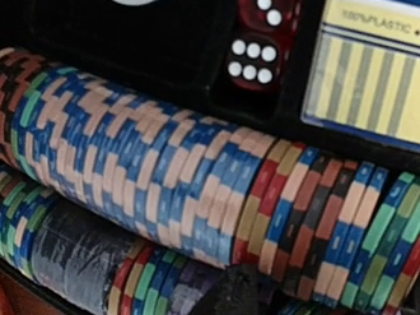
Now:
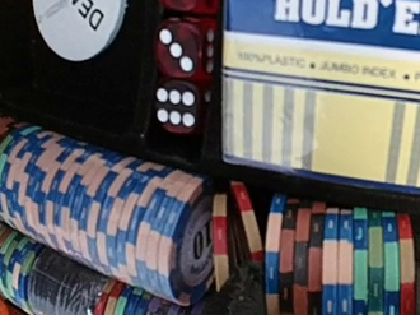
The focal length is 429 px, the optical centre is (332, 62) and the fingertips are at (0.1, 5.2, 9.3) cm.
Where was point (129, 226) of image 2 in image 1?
[192, 179]
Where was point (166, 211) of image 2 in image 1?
[239, 165]
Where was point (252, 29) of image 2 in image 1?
out of view
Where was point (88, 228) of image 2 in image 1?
[139, 179]
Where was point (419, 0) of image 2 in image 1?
out of view
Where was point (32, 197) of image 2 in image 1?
[70, 139]
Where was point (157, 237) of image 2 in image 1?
[226, 193]
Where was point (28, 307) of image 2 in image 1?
[28, 269]
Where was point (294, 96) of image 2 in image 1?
[393, 60]
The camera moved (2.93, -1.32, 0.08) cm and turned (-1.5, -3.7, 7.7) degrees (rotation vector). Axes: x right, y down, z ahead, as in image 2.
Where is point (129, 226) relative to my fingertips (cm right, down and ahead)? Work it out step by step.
In image 1: (192, 179)
Lens distortion: too large to triangulate
Depth ≈ 9.6 cm
Right of the camera ≈ -5.2 cm
Down from the camera ≈ 4.2 cm
From the fingertips = (right, down, depth) - fingertips = (-5.2, 4.2, 9.6) - (0.1, 5.2, 9.3) = (-5.3, -1.0, 0.3) cm
Between the fingers? no
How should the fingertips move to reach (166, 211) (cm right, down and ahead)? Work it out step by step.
In image 1: (239, 165)
Lens distortion: too large to triangulate
Depth ≈ 9.7 cm
Right of the camera ≈ -4.2 cm
Down from the camera ≈ 3.7 cm
From the fingertips = (right, down, depth) - fingertips = (-4.2, 3.7, 9.7) - (0.1, 5.2, 9.3) = (-4.3, -1.5, 0.4) cm
Between the fingers? maybe
